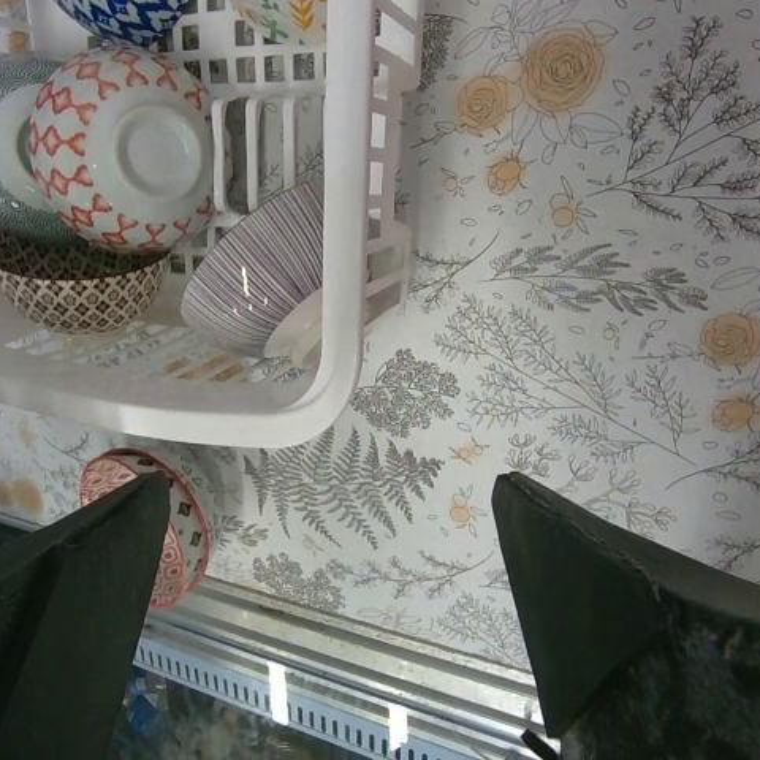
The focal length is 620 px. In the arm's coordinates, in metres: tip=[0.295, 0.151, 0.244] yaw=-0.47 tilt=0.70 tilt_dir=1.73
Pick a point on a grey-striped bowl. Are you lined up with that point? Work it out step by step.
Grey-striped bowl: pixel (262, 268)
Spot straight below the gripper: (520, 298)
Gap right in the image ≈ -0.096 m
Gap up in the image ≈ 0.026 m
Image right, in the arm's axes = (cos(yaw), sin(yaw)) = (cos(-0.47), sin(-0.47)) = (0.892, -0.453)
Image up, in the arm's axes = (-sin(yaw), cos(yaw)) = (0.453, 0.892)
Move = gap right × image right + gap up × image up = -0.096 × (0.892, -0.453) + 0.026 × (0.453, 0.892) = (-0.074, 0.067) m
Goal = tip + move = (0.295, 0.151) + (-0.074, 0.067) = (0.221, 0.218) m
Length of the move = √((-0.074)² + 0.067²) = 0.100 m
Lined up (within 0.02 m)? 0.100 ≥ 0.02, so no
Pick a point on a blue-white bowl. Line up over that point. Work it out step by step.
Blue-white bowl: pixel (143, 24)
Spot straight below the gripper: (520, 298)
Gap right in the image ≈ -0.234 m
Gap up in the image ≈ 0.156 m
Image right, in the arm's axes = (cos(yaw), sin(yaw)) = (cos(-0.47), sin(-0.47)) = (0.892, -0.453)
Image up, in the arm's axes = (-sin(yaw), cos(yaw)) = (0.453, 0.892)
Move = gap right × image right + gap up × image up = -0.234 × (0.892, -0.453) + 0.156 × (0.453, 0.892) = (-0.138, 0.245) m
Goal = tip + move = (0.295, 0.151) + (-0.138, 0.245) = (0.157, 0.396) m
Length of the move = √((-0.138)² + 0.245²) = 0.281 m
Lined up before moving (within 0.02 m)? 0.281 ≥ 0.02, so no
